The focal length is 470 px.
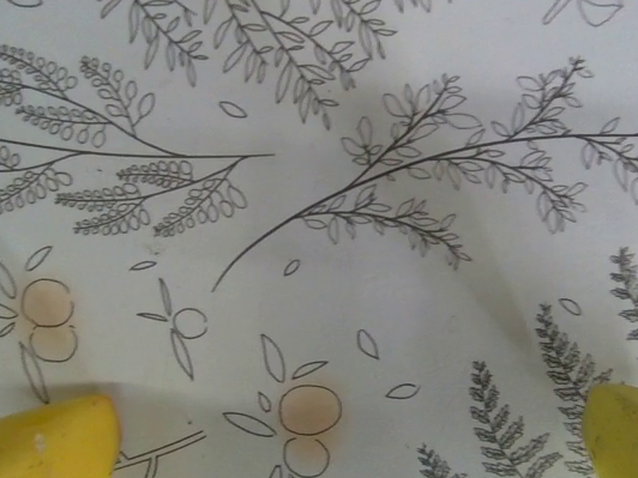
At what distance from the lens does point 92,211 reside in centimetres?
9.7

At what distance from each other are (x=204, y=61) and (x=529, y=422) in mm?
100

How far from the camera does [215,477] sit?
0.321 ft

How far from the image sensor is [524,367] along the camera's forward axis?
0.095 metres

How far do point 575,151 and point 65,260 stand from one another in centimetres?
10.7

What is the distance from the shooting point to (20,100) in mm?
96

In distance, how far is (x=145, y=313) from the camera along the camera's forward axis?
0.097 m

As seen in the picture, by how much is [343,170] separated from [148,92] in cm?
4.2

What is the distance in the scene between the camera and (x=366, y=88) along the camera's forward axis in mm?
94

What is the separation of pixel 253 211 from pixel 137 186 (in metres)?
0.024

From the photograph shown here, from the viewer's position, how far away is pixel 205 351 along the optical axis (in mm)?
97

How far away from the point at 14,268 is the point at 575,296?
11.6 centimetres

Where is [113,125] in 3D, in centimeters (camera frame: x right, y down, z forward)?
(-4.1, -2.3, 9.6)

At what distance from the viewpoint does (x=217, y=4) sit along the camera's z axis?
0.310ft

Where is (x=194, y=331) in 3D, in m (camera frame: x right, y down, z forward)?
(-0.025, 0.019, 0.097)

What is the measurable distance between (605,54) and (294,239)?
0.074 meters

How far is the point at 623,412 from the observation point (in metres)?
0.079

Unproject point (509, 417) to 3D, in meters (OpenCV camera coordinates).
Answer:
(0.040, 0.038, 0.095)
